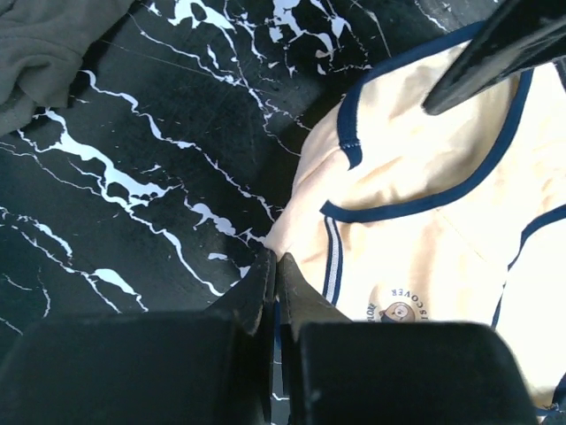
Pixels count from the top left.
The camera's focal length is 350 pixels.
Q1. What's the 3D distance the crumpled grey cloth located at (45, 43) to the underwear located at (416, 239)?
A1. It comes to 0.215 metres.

Q2. Say which is more distant from the camera: the underwear located at (416, 239) or the crumpled grey cloth located at (45, 43).
A2. The underwear is the more distant one.

Q3. Depth-wise, which is further back, the spot at (247, 236) or the spot at (515, 30)?
A3. The spot at (247, 236) is further.

